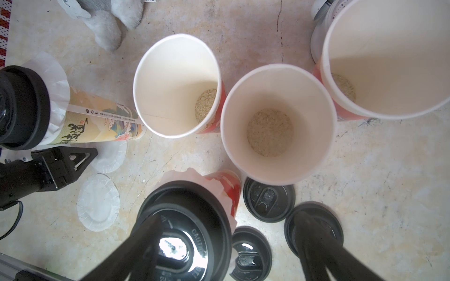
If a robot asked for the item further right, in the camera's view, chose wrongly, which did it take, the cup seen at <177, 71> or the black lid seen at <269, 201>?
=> the cup
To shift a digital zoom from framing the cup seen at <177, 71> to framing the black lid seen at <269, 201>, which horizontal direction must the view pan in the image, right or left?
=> right
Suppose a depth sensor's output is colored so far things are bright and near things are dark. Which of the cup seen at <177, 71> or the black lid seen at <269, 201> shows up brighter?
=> the black lid
